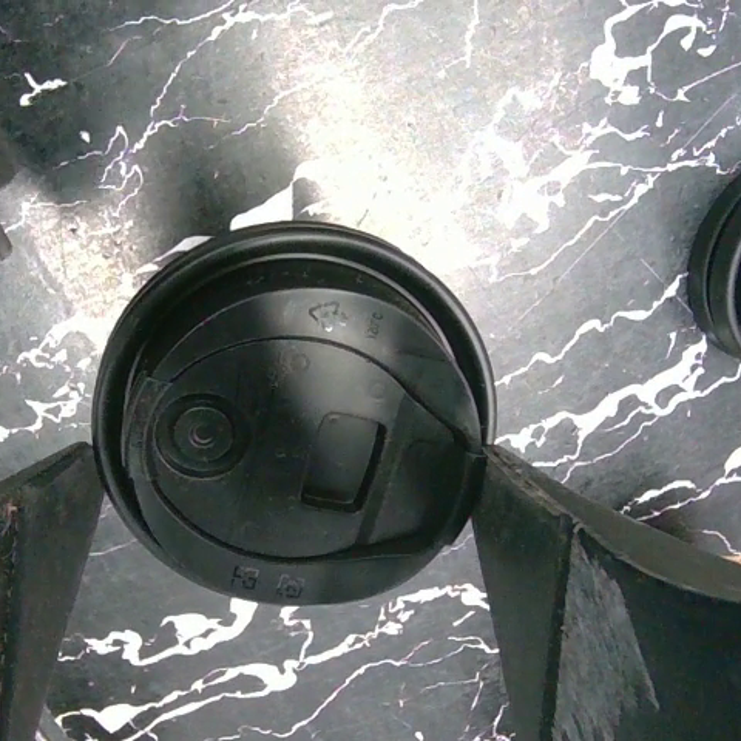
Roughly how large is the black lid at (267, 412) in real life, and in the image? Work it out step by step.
True size ≈ 8.4 cm
Endpoints: (94, 412), (491, 412)
Apparent size = 491 - 94 = 397 px
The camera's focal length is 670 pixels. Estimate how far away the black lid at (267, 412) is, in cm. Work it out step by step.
Distance from the camera = focal length * true size / apparent size = 670 * 8.4 / 397 = 14.2 cm
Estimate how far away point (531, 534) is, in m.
0.106
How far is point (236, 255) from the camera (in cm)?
13.4
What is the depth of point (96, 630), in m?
0.292
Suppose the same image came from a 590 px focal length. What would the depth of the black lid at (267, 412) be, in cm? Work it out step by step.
Distance from the camera = focal length * true size / apparent size = 590 * 8.4 / 397 = 12.5 cm
